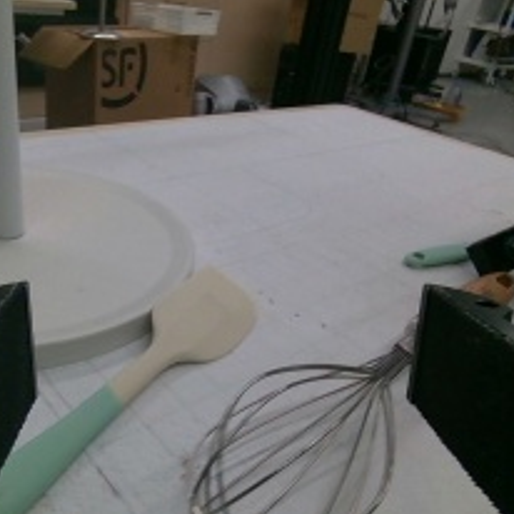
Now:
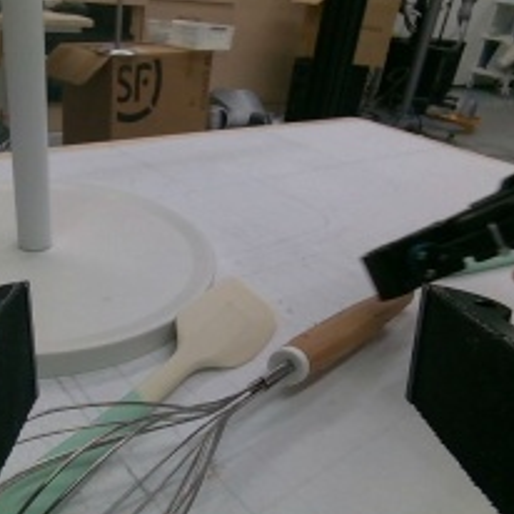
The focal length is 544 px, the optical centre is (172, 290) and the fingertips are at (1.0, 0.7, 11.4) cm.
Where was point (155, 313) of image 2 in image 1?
[131, 304]
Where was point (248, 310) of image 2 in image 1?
[227, 301]
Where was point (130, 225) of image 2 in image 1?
[108, 213]
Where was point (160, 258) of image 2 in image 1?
[138, 246]
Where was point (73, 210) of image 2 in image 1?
[49, 197]
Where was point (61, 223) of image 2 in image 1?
[35, 210]
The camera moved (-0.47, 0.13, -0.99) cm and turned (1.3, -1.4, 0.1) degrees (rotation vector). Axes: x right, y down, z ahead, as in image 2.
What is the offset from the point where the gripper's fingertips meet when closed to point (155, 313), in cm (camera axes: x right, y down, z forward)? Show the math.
Same point in image 1: (131, 304)
Lens distortion: small
With the camera's turn undone = (131, 304) rotated by (-1.3, 1.4, -0.1) degrees = (144, 316)
Parallax in x = 144 - 155 = -11 px
Pixels from centre = 144 - 172 = -28 px
Depth = (focal length * move right - pixels from centre * move ahead) / parallax = (544 * (-0.47) - (-28) * (-0.99)) / (-11) = (-255.68 - 27.72) / (-11) = -283.4 / (-11) = 25.8 cm
Right of the camera = (x - centre x) * depth / focal length = (155 - 172) * 25.8 / 544 = -0.8 cm
Down from the camera = (y - centre y) * depth / focal length = (313 - 290) * 25.8 / 544 = 1.1 cm
From the fingertips = (right, down, depth) - fingertips = (-0.8, 1.1, 25.8) - (1.0, 0.7, 11.4) = (-1.8, 0.4, 14.4) cm
Between the fingers? no
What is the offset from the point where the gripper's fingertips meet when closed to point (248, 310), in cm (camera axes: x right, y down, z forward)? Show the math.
Same point in image 1: (227, 301)
Lens distortion: small
With the camera's turn undone = (227, 301) rotated by (-1.3, 1.4, -0.1) degrees = (241, 313)
Parallax in x = 241 - 248 = -7 px, too small to triangulate
Estimated depth ~ 28.0 cm
Right of the camera = (x - centre x) * depth / focal length = (248 - 172) * 28.0 / 544 = 3.9 cm
Down from the camera = (y - centre y) * depth / focal length = (310 - 290) * 28.0 / 544 = 1.0 cm
From the fingertips = (right, down, depth) - fingertips = (3.9, 1.0, 28.0) - (1.0, 0.7, 11.4) = (2.9, 0.3, 16.6) cm
Between the fingers? no
